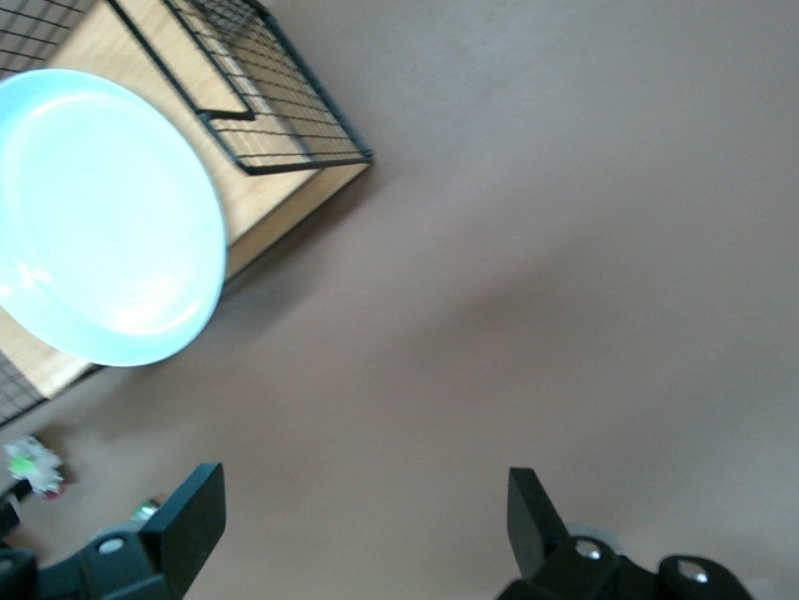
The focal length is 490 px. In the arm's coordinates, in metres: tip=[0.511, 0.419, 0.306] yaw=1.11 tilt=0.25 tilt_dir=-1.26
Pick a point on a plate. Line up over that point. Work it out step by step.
Plate: pixel (100, 213)
Spot straight below the gripper: (448, 269)
Gap right in the image ≈ -0.214 m
Gap up in the image ≈ 0.071 m
Image right, in the arm's axes = (cos(yaw), sin(yaw)) = (cos(1.11), sin(1.11)) = (0.445, 0.896)
Image up, in the arm's axes = (-sin(yaw), cos(yaw)) = (-0.896, 0.445)
Move = gap right * image right + gap up * image up = -0.214 * (0.445, 0.896) + 0.071 * (-0.896, 0.445) = (-0.159, -0.160) m
New position = tip + move = (0.511, 0.419) + (-0.159, -0.160) = (0.352, 0.259) m
Length of the move = sqrt((-0.159)^2 + (-0.160)^2) = 0.226 m
Lined up to begin with (within 0.02 m)? 0.226 >= 0.02, so no
